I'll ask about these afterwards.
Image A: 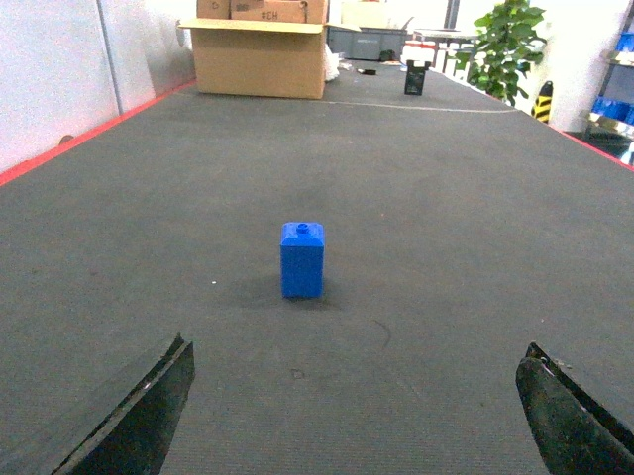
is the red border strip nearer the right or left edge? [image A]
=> Left
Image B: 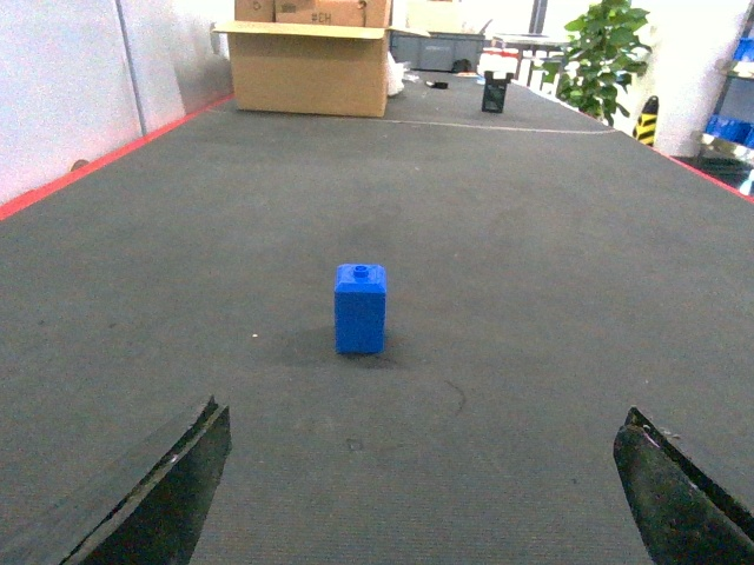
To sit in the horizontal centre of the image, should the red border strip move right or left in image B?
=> Right
